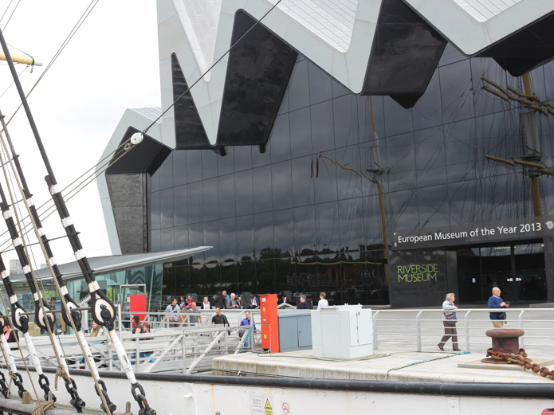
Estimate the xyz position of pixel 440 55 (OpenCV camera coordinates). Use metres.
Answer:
(6.52, -6.07, 24.16)

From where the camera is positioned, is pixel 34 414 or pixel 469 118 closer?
pixel 34 414

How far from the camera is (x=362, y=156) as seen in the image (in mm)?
26857

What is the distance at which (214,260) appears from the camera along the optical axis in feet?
113

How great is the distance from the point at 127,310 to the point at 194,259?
8.55 m

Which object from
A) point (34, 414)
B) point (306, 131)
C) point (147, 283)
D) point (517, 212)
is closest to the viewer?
point (34, 414)

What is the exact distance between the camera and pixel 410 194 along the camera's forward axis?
2516 cm

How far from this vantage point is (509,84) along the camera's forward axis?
22.3 m

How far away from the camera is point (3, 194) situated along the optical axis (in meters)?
9.81

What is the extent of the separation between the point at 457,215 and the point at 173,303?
1478 cm

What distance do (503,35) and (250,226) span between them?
1655 cm

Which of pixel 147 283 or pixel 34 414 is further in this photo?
pixel 147 283

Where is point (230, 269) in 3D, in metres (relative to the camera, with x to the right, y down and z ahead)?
(-2.58, 3.47, 33.34)

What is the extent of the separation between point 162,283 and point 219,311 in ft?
62.6

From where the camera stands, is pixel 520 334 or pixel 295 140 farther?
pixel 295 140

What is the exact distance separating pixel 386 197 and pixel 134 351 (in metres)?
13.3

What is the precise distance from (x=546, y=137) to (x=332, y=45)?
906cm

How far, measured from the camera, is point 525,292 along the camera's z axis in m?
22.5

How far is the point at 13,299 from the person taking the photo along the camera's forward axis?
30.6 feet

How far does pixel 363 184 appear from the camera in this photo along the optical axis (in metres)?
26.8

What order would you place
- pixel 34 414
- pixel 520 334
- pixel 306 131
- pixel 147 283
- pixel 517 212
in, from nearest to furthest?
pixel 520 334 → pixel 34 414 → pixel 517 212 → pixel 306 131 → pixel 147 283

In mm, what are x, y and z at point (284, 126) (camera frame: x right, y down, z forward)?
(399, -4125, 30527)

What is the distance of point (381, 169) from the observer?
26.1m
